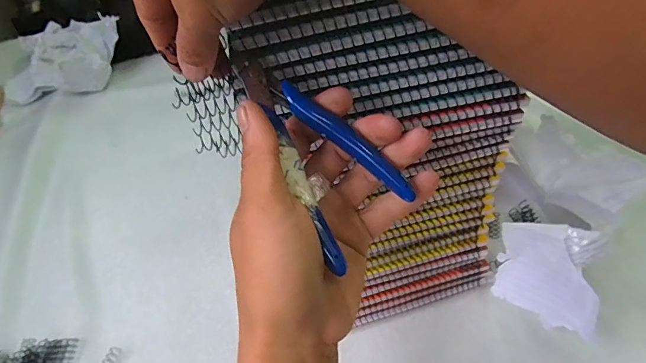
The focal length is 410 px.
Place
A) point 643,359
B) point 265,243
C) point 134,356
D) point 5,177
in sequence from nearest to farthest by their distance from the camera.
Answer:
point 265,243
point 643,359
point 134,356
point 5,177

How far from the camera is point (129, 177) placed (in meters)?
0.63

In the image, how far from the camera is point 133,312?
474mm

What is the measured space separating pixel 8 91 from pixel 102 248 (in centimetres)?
50.2

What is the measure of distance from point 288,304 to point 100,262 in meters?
0.46

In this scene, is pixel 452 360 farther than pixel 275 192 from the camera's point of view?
Yes

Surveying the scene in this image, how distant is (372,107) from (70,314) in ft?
1.43

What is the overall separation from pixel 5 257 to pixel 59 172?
0.17 metres

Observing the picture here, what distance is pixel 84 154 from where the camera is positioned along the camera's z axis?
2.235 feet

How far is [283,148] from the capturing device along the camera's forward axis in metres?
0.20

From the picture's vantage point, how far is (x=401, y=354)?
40.1 centimetres

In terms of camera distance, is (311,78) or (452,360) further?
(452,360)

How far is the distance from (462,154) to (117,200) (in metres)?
0.50

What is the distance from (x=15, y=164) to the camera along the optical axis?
26.91 inches

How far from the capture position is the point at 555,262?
1.221ft

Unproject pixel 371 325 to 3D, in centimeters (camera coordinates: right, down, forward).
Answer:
(5.0, 14.9, 42.4)

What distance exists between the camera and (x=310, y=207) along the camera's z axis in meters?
0.19

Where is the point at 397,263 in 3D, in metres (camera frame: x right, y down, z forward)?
(0.072, 0.079, 0.395)

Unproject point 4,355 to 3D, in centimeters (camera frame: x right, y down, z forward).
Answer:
(-34.3, 18.8, 44.2)

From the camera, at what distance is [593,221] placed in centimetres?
43.2

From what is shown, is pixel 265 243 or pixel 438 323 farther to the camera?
pixel 438 323

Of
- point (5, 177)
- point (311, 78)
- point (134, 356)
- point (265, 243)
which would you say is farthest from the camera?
point (5, 177)

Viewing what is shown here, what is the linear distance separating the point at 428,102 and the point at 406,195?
9.5cm
